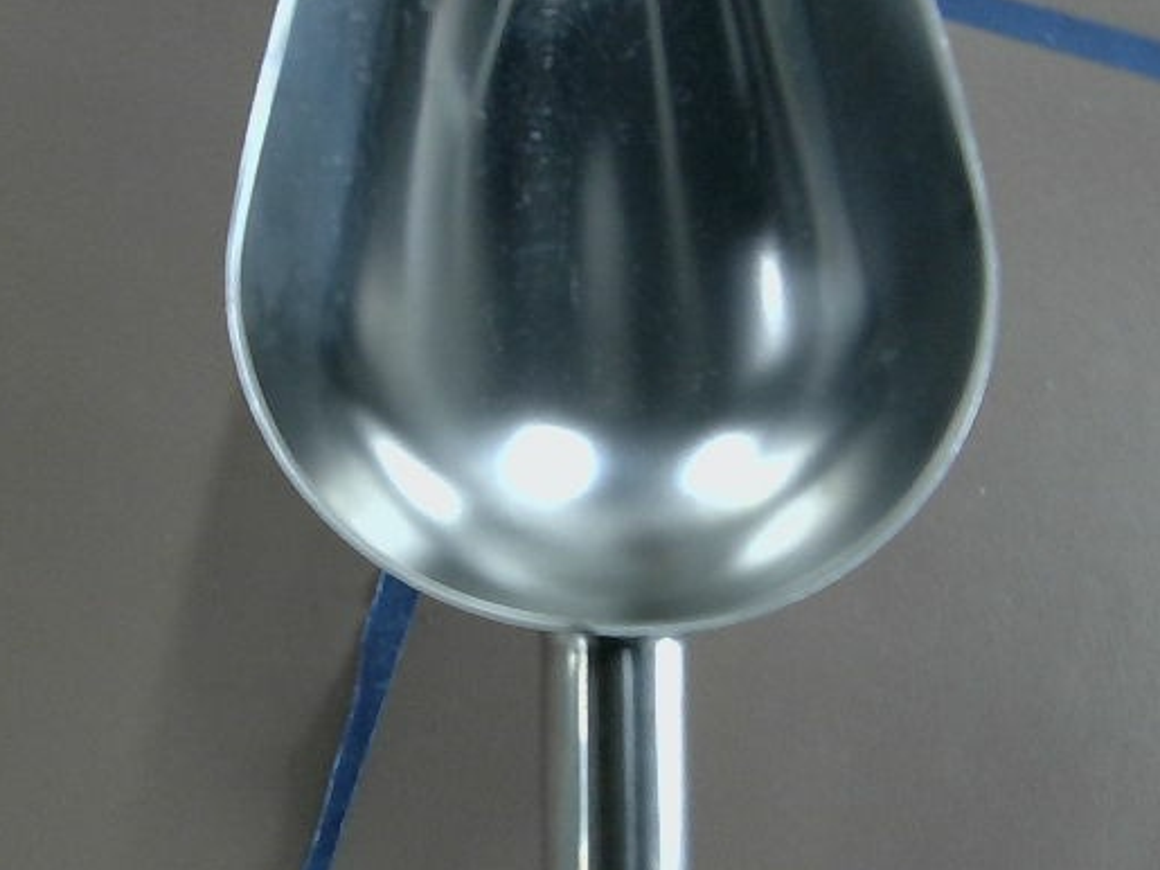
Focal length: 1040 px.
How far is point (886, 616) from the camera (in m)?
0.247
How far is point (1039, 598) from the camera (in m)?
0.247
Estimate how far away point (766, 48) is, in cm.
14.5
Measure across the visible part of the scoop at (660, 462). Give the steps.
Real size ≈ 8.2 cm
Edge pixels: (280, 462), (949, 462)
Size in pixels = 949 - 280 = 669 px
